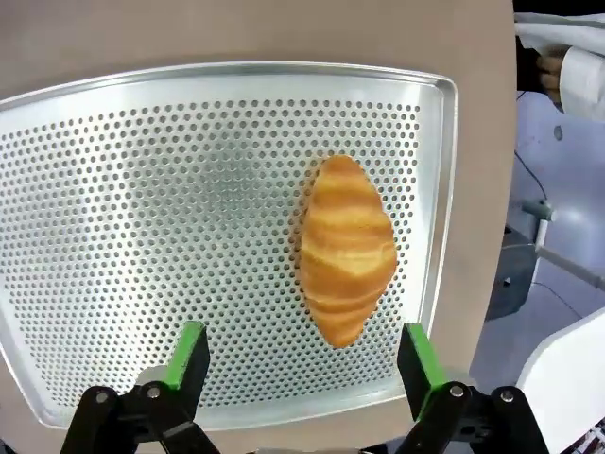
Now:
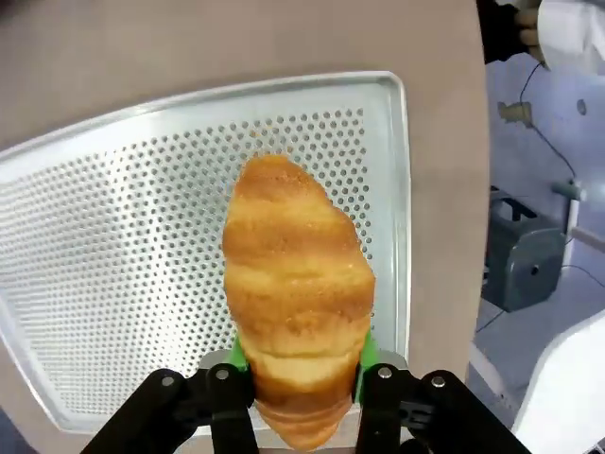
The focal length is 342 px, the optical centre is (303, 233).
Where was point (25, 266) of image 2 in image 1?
[25, 233]
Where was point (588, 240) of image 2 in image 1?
[555, 260]
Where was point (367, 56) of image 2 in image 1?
[422, 57]
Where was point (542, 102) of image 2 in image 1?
[521, 124]
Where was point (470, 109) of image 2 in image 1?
[499, 120]
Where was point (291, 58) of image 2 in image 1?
[356, 45]
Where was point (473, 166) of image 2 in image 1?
[496, 172]
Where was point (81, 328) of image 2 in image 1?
[84, 309]
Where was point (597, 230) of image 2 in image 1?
[563, 250]
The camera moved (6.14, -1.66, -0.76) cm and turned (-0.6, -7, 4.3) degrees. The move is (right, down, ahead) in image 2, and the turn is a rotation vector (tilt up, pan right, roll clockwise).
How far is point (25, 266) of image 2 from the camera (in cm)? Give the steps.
Same point in image 1: (25, 233)
Lens distortion: too large to triangulate
Depth ~ 23.4 cm
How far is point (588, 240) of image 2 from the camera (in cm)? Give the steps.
Same point in image 1: (555, 260)
Lens distortion: too large to triangulate
Depth ~ 119.4 cm
